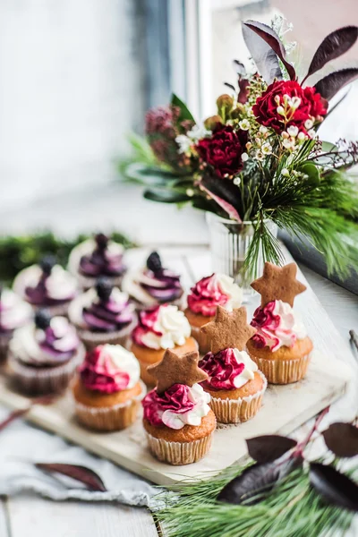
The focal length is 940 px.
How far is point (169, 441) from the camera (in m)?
0.766
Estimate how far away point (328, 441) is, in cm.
66.1
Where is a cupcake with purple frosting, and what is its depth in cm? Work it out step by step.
Position in the image: (45, 354)
Edges: (27, 394), (62, 317)
Size in the image = sqrt((62 - 27)**2 + (394 - 317)**2) = 85 px
Real size ~ 9.1 cm
Depth = focal length * real size / size in the image = 940 * 9.1 / 85 = 100.6 cm
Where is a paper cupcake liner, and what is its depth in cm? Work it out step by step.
Position in the image: (44, 375)
Edges: (12, 379), (81, 362)
Size in the image = sqrt((81 - 12)**2 + (379 - 362)**2) = 71 px
Real size ~ 7.6 cm
Depth = focal length * real size / size in the image = 940 * 7.6 / 71 = 100.6 cm
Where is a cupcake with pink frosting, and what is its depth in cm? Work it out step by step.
Position in the image: (108, 388)
Edges: (103, 430), (114, 345)
Size in the image = sqrt((114 - 103)**2 + (430 - 345)**2) = 86 px
Real size ~ 8.1 cm
Depth = focal length * real size / size in the image = 940 * 8.1 / 86 = 88.5 cm
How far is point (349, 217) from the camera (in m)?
0.700
